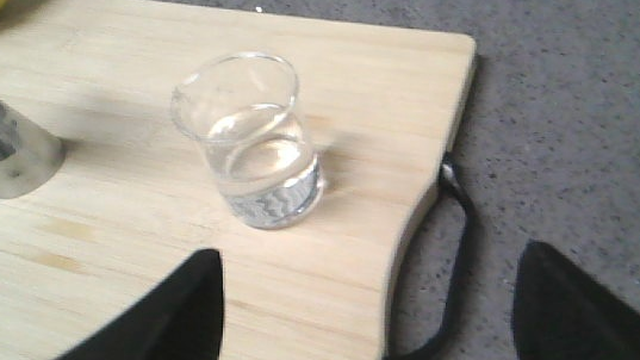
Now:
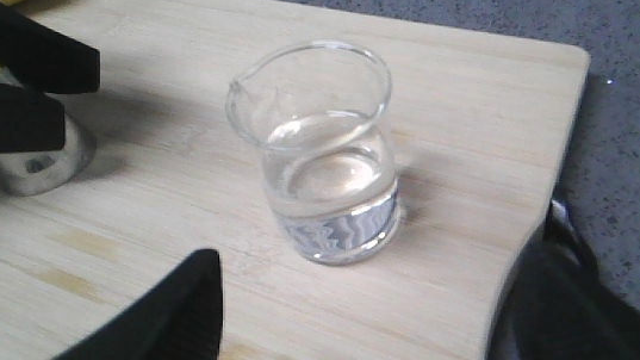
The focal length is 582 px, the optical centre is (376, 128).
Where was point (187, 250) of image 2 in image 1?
[153, 229]
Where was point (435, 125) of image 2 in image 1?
[351, 110]
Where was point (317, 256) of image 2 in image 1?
[258, 224]
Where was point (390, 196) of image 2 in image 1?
[311, 170]
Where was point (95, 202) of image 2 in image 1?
[72, 196]
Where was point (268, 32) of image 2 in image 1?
[208, 38]
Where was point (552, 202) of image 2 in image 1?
[442, 165]
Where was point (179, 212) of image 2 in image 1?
[143, 199]
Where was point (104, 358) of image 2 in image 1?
on the gripper
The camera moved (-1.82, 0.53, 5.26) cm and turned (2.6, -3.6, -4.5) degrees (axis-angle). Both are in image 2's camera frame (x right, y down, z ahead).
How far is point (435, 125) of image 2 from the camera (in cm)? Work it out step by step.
In image 1: (351, 110)
Lens distortion: small
With the camera's turn undone = (351, 110) rotated by (-2.6, 3.6, 4.5) degrees = (388, 136)
Parallax in x = 388 - 435 = -47 px
Pixels from centre = 388 - 376 = 12 px
Depth = (focal length * move right - pixels from centre * move ahead) / parallax = (582 * (-1.82) - 12 * 5.26) / (-47) = (-1059.24 - 63.12) / (-47) = -1122.36 / (-47) = 23.9 cm
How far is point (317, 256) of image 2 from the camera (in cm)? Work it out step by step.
In image 1: (258, 224)
Lens distortion: small
With the camera's turn undone = (258, 224) rotated by (-2.6, 3.6, 4.5) degrees = (287, 242)
Parallax in x = 287 - 317 = -30 px
Pixels from centre = 287 - 376 = -89 px
Depth = (focal length * move right - pixels from centre * move ahead) / parallax = (582 * (-1.82) - (-89) * 5.26) / (-30) = (-1059.24 - (-468.14)) / (-30) = -591.1 / (-30) = 19.7 cm
